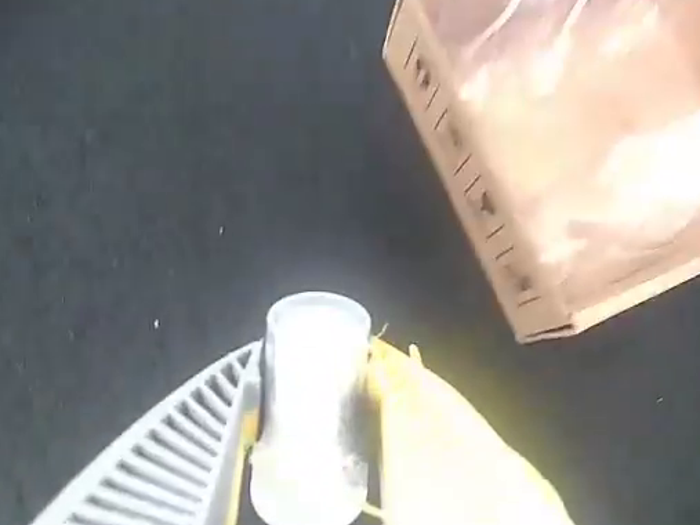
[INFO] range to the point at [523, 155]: 30.9 cm.
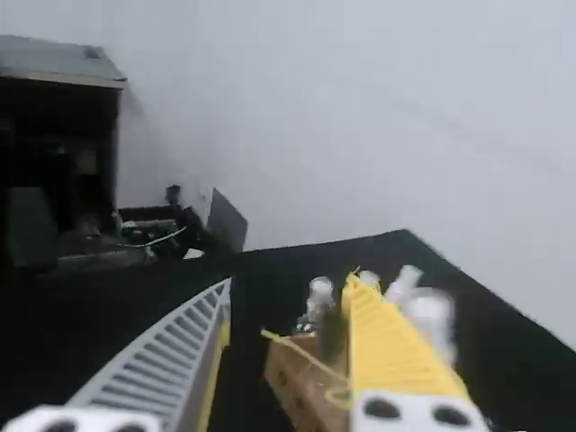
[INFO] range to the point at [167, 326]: 9.8 cm.
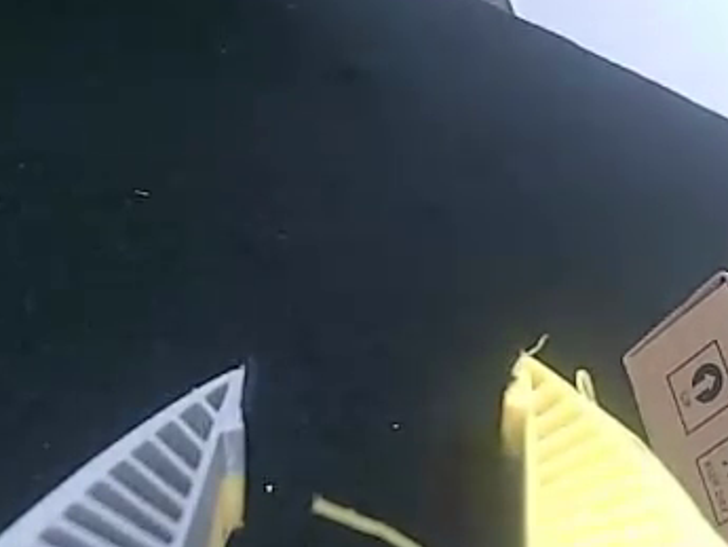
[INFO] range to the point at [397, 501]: 25.2 cm.
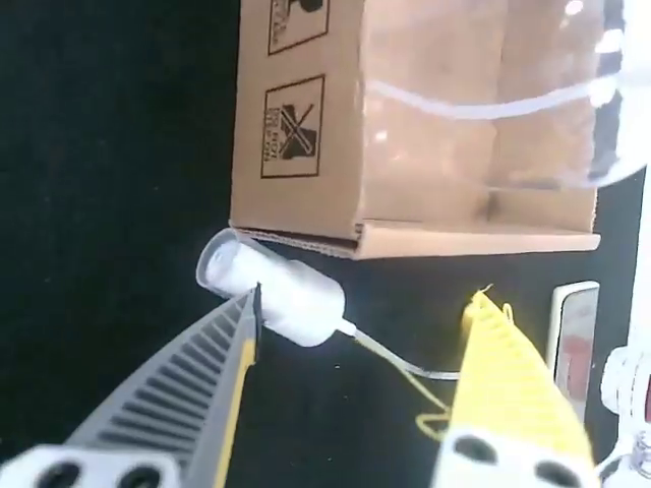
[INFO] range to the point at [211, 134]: 14.2 cm.
